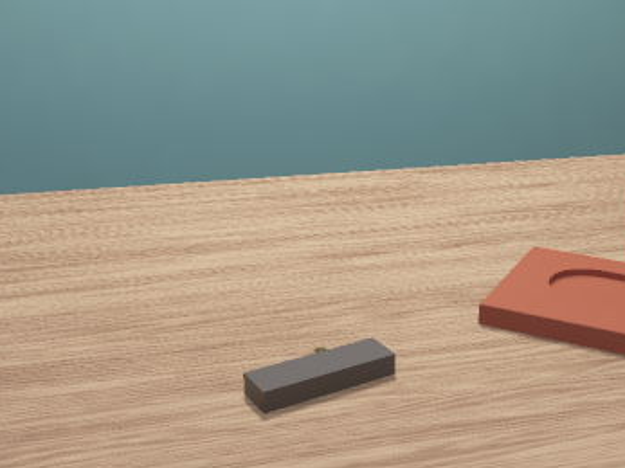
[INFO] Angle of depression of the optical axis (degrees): 20
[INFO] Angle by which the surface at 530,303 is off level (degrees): 1
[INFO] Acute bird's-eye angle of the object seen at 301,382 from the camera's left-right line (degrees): 29
